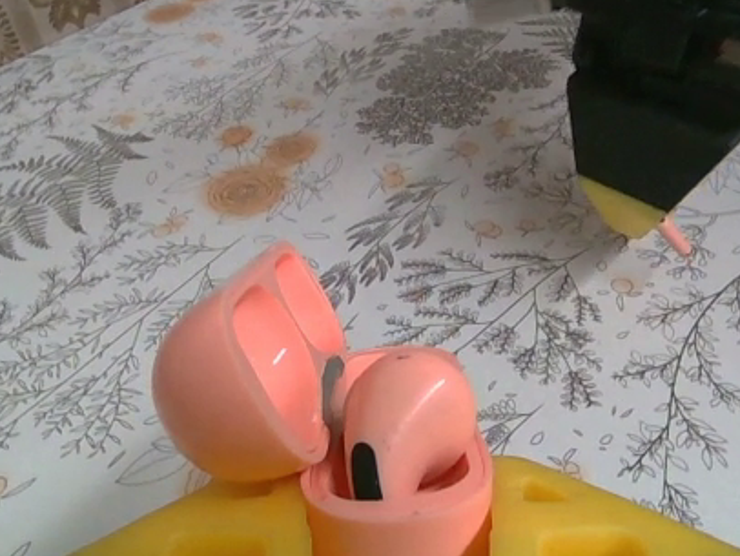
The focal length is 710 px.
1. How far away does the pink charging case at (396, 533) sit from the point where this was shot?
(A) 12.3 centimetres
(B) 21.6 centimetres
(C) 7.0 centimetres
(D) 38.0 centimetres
(C) 7.0 centimetres
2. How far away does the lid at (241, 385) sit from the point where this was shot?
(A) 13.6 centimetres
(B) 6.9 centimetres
(B) 6.9 centimetres
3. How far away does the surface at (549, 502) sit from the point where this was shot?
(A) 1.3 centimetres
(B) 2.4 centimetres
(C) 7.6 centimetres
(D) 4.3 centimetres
(C) 7.6 centimetres
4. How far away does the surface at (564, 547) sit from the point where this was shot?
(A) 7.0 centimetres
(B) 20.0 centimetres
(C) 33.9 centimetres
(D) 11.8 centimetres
(A) 7.0 centimetres
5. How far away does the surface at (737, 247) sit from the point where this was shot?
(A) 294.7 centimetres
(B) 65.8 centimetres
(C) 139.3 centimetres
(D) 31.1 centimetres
(D) 31.1 centimetres
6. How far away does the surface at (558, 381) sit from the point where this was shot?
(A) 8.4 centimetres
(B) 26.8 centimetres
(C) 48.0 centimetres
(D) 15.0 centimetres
(B) 26.8 centimetres
